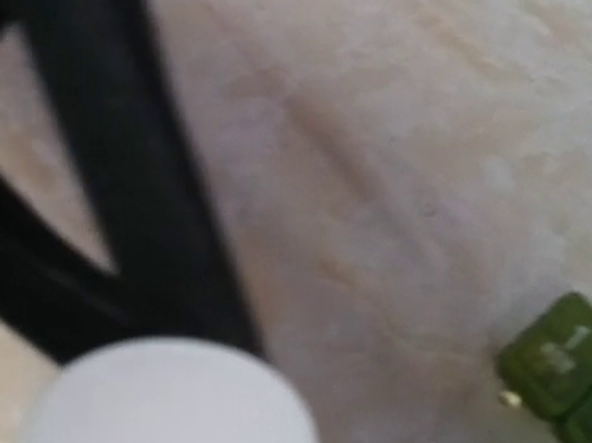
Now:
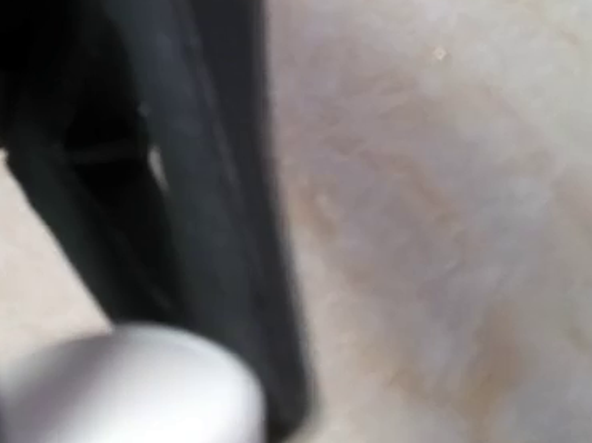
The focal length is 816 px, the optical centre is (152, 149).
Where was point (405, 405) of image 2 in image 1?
hidden
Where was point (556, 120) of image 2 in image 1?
[284, 32]
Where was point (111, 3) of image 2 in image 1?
moved
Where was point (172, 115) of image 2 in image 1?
moved
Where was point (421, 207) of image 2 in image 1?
hidden
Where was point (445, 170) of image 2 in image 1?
hidden
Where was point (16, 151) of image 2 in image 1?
moved
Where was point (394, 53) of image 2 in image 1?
out of view
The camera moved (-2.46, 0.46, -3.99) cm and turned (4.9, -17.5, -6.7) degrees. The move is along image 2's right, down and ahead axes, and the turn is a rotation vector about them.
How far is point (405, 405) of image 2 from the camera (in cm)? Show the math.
Same point in image 1: hidden, so can't triangulate
Estimated depth: about 29.8 cm
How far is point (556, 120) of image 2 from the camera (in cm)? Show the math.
Same point in image 1: (284, 32)
Lens distortion: too large to triangulate
Estimated depth: about 37.1 cm
